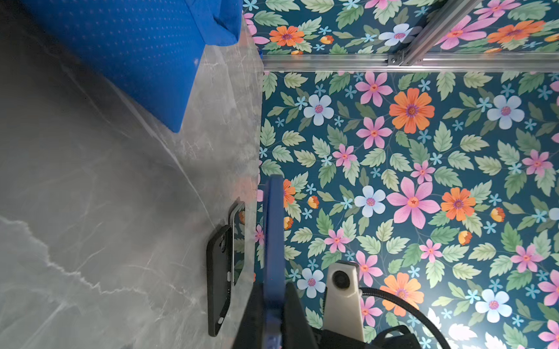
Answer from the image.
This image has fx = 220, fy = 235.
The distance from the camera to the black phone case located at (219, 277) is 0.35 m.
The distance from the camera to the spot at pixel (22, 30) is 0.10 m.
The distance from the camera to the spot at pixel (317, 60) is 0.63 m.
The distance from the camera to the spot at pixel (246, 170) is 0.50 m.
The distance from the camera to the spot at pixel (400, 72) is 0.63 m.
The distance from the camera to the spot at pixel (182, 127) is 0.23 m.
